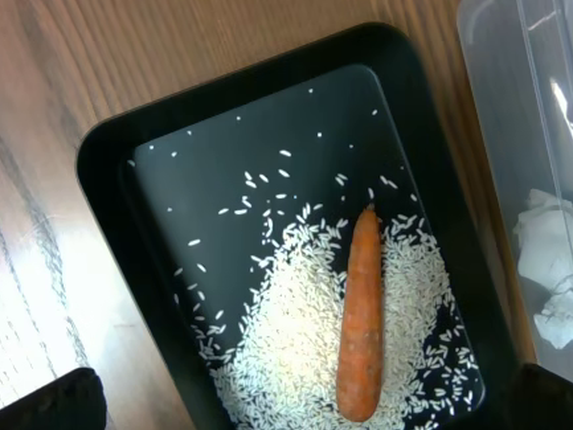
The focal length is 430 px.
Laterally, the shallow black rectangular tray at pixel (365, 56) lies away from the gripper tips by 38 mm right.
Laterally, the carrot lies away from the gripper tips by 36 mm right.
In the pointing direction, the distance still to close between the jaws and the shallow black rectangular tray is 206 mm.
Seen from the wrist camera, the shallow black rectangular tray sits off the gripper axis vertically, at 57 mm up.
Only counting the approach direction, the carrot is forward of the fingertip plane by 133 mm.
